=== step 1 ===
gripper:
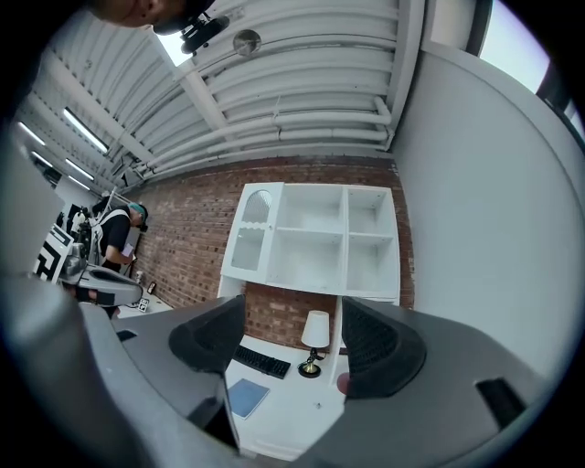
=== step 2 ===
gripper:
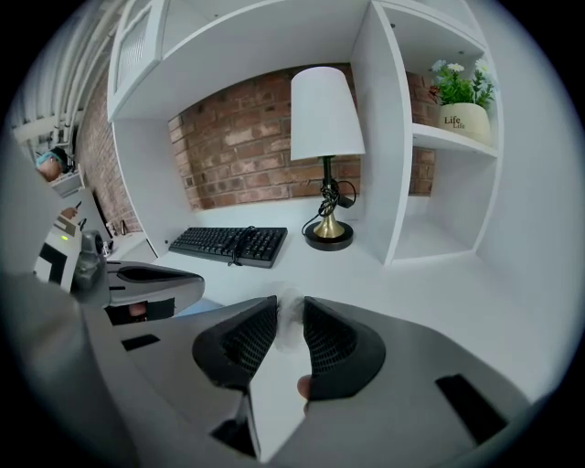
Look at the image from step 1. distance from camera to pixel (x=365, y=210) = 0.980 meters
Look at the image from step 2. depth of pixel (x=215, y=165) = 0.499 meters
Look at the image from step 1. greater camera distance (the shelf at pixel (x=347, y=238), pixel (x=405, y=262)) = Pixel (x=405, y=262)
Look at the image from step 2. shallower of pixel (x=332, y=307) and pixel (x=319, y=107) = Pixel (x=332, y=307)
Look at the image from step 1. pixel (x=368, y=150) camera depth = 1.211 meters
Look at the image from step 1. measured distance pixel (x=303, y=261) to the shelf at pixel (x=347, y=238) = 0.360 meters
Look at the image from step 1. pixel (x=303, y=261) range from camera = 0.947 meters
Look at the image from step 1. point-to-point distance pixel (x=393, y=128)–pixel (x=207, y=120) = 1.881 meters
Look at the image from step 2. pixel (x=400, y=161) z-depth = 0.168 meters
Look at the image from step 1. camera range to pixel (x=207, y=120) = 1.126 meters
